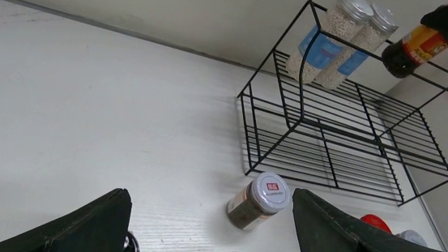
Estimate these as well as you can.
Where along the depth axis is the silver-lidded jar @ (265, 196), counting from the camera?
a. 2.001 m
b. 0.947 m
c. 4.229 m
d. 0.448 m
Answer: d
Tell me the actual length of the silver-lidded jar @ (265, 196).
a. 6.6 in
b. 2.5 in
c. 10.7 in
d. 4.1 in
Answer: d
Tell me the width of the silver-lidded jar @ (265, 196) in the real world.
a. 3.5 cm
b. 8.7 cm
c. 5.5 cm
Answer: c
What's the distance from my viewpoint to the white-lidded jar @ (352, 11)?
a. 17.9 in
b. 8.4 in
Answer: a
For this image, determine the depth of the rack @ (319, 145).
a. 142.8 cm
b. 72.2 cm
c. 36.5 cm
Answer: b
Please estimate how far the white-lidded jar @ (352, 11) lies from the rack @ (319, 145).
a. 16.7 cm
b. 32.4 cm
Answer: b
